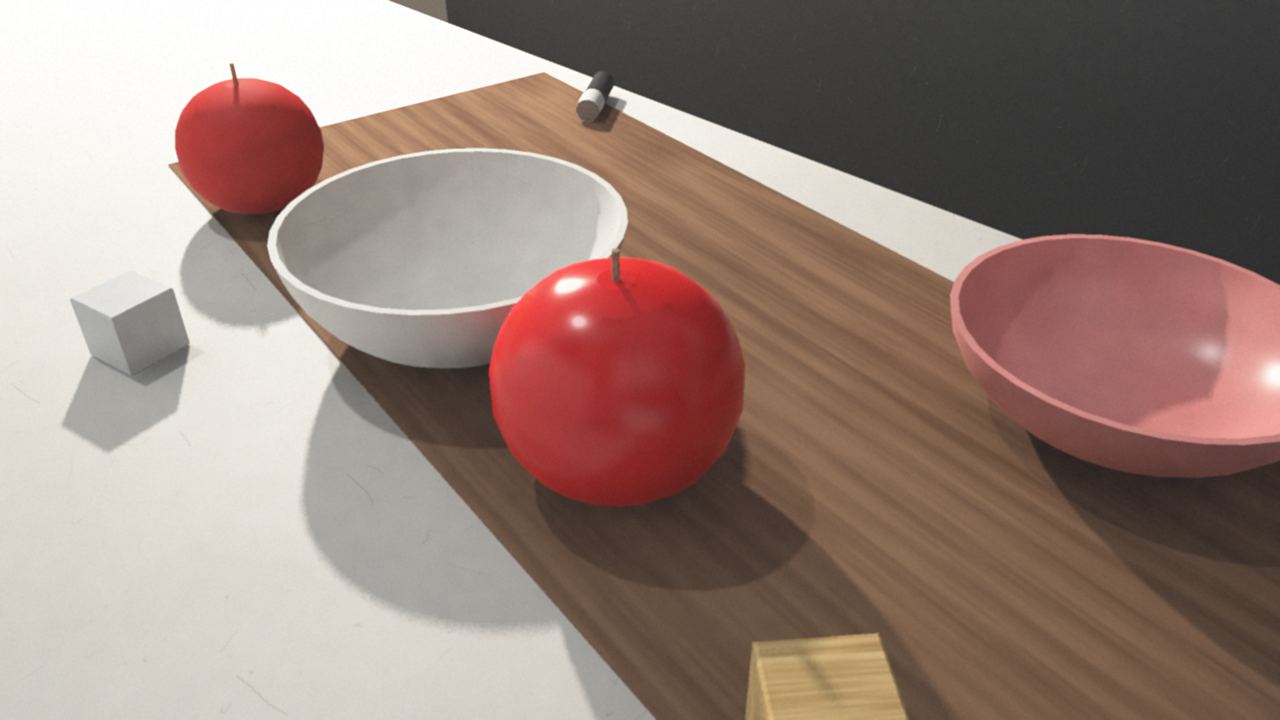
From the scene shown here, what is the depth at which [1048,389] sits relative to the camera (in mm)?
392

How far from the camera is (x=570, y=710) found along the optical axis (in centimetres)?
28.1

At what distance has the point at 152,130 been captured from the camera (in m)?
0.61

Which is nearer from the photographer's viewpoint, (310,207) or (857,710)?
(857,710)

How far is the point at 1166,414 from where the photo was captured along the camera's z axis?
1.243 ft

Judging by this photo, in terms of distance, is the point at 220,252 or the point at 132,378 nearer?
the point at 132,378

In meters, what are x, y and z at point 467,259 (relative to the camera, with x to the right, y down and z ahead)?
(-0.079, -0.046, 0.468)

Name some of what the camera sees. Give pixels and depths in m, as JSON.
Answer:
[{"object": "bowl", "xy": [1126, 352], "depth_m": 0.411}]

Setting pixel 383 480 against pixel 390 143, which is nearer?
pixel 383 480

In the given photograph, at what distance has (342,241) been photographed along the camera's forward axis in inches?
17.48

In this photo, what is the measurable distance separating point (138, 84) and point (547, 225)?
381mm

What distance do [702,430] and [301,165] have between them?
28.8cm

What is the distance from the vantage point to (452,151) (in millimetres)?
465

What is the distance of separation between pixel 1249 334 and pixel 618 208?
248 mm

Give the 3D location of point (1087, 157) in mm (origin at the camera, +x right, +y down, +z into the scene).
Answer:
(355, -161, 814)

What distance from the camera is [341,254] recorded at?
1.449 feet

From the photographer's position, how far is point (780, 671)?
0.821 feet

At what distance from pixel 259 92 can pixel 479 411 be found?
8.49 inches
